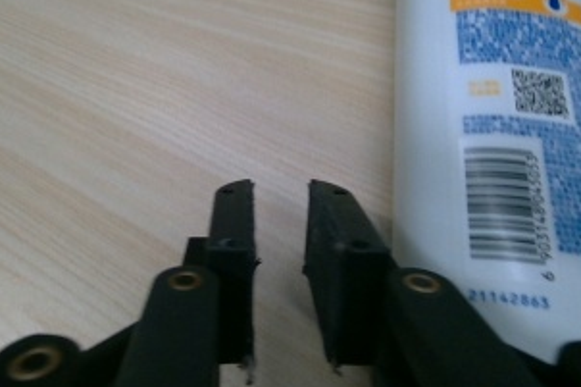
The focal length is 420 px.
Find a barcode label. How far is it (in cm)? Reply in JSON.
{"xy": [508, 235], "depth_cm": 9.1}
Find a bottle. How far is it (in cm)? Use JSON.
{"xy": [520, 118], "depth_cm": 9.7}
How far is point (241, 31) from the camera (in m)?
0.165
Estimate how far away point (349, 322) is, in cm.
7.3
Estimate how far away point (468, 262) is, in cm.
9.3
